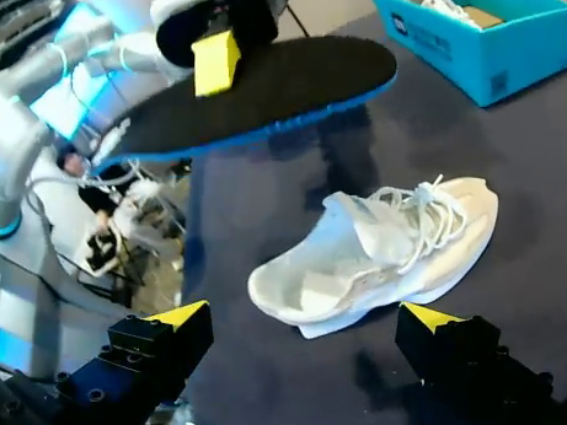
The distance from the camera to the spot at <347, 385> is 0.252 m.
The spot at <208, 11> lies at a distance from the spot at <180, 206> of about 1.727 m.
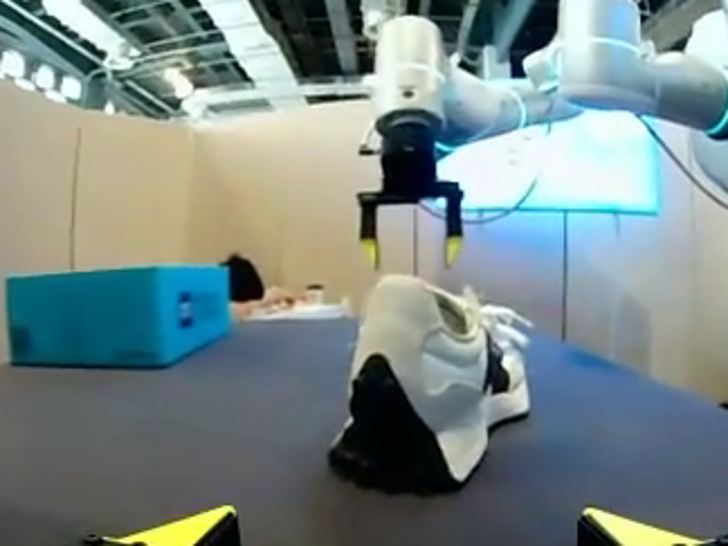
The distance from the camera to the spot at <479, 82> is 0.711 m.
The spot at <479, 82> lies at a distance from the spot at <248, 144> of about 2.271 m.
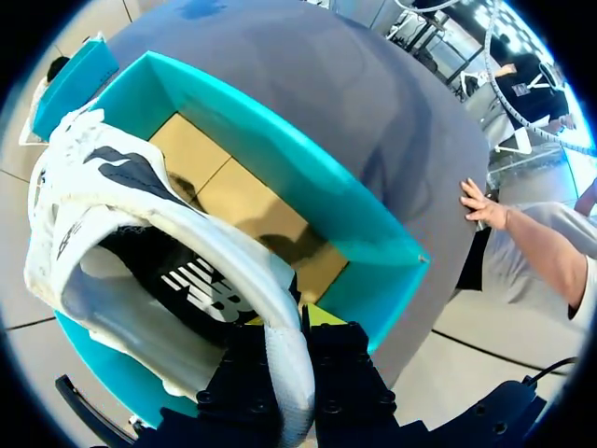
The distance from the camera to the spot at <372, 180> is 0.280 m.
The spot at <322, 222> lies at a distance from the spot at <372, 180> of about 0.129 m.
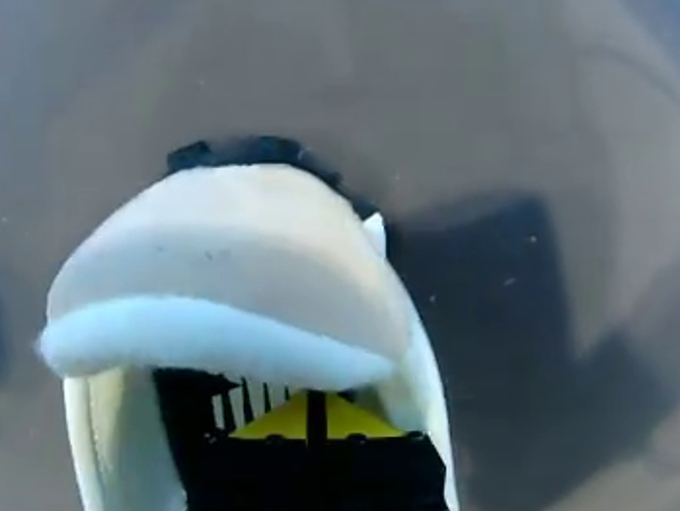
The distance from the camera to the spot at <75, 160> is 0.146 m.
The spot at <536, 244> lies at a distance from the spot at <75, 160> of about 0.205 m.
